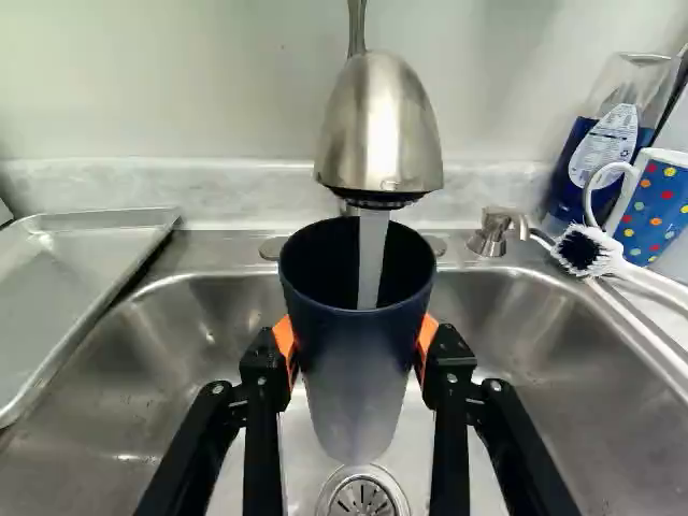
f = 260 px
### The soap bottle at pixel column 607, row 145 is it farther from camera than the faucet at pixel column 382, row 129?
Yes

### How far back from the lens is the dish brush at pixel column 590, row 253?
~12.1 inches

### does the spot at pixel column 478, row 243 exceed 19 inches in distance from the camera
No

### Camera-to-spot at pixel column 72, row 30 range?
~11.1 inches

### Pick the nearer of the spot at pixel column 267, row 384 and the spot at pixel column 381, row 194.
The spot at pixel column 381, row 194

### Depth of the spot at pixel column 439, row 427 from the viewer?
~4.0 inches

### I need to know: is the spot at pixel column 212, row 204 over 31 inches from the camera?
No

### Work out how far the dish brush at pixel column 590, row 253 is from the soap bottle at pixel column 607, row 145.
~5.9 inches

